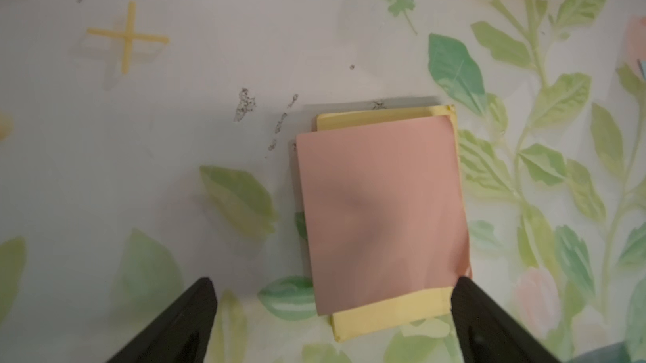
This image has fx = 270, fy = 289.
Question: In this picture, the salmon-pink page at <383, 202> is left of the gripper or right?
Answer: right

Question: In the approach direction, what's the distance between the fingertips and the salmon-pink page at <383, 202>? (in cm)
Answer: 3.6 centimetres

